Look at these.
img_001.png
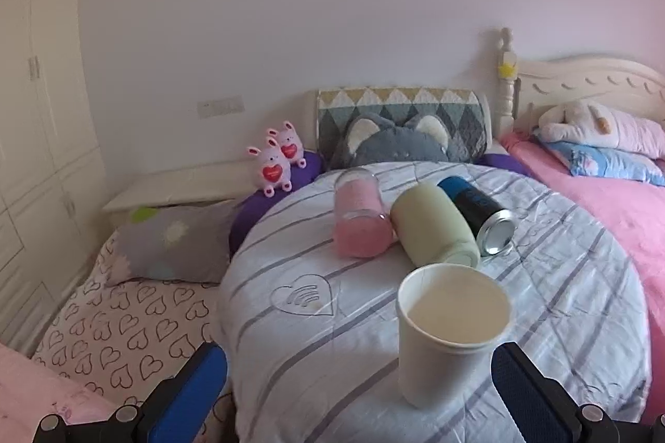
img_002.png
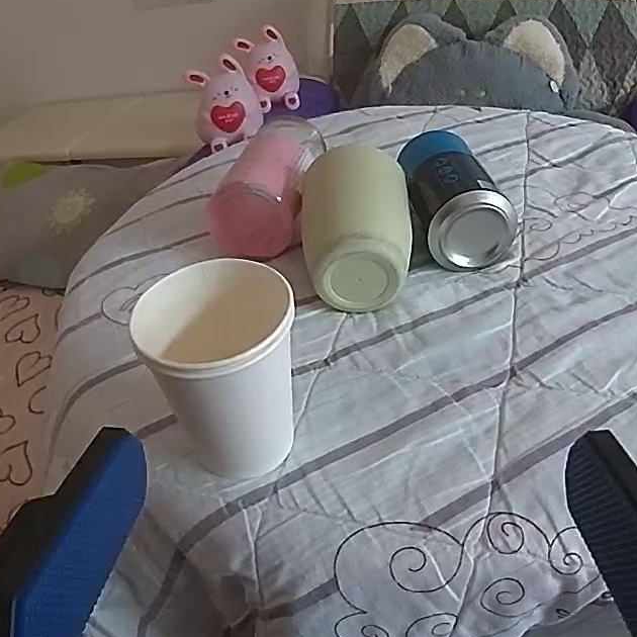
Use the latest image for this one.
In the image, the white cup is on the left.
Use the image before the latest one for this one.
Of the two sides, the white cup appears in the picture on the right.
